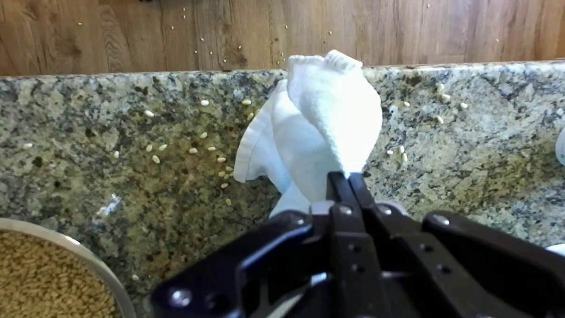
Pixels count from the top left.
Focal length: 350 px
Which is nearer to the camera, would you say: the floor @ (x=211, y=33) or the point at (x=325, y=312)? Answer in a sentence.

Weighing the floor @ (x=211, y=33) against the point at (x=325, y=312) for camera distance, the nearer is the point at (x=325, y=312).

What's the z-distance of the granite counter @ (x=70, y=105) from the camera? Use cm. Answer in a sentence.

From where the picture was taken, the granite counter @ (x=70, y=105) is about 34.8 centimetres away.

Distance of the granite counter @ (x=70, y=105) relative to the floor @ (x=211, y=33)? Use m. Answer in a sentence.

The floor @ (x=211, y=33) and the granite counter @ (x=70, y=105) sit about 0.909 metres from each other.

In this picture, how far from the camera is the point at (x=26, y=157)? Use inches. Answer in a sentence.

The distance from the camera to the point at (x=26, y=157) is 14.0 inches.

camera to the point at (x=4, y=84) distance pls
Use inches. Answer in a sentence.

Along the camera's viewing axis, the point at (x=4, y=84) is 13.2 inches out.

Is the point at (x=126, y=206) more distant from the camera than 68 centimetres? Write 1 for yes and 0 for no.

0

